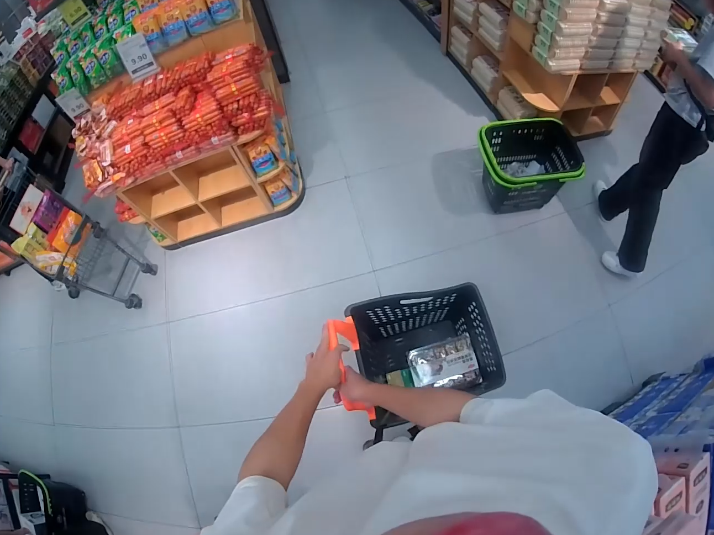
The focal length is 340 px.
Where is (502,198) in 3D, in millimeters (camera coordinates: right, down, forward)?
(720, -327, 1553)

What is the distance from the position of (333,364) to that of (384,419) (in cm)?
33.2

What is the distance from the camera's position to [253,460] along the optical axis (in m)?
0.434

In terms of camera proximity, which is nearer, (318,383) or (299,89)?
(318,383)

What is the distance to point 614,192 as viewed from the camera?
1.656m

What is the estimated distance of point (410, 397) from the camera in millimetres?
565

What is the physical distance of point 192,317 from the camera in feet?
5.562

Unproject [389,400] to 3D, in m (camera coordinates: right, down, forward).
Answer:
(0.062, 0.242, 0.586)

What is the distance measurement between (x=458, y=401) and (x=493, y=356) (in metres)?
0.620

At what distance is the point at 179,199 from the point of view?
1.456m

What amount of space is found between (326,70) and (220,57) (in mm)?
1363

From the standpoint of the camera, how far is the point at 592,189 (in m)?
1.687

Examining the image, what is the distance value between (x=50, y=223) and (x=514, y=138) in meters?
2.513

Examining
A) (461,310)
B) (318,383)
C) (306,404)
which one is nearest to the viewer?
(306,404)

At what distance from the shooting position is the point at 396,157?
1963 mm

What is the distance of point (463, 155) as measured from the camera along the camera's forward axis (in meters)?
1.953

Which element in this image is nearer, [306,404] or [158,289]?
[306,404]

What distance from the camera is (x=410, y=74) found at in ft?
7.092

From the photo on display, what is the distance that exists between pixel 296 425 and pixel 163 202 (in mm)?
1405

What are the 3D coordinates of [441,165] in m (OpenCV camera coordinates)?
(0.512, -0.594, 1.932)

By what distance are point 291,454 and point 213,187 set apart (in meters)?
1.411

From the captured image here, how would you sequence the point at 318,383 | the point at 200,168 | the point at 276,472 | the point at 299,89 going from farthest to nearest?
1. the point at 299,89
2. the point at 200,168
3. the point at 318,383
4. the point at 276,472

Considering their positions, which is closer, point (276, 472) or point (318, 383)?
point (276, 472)
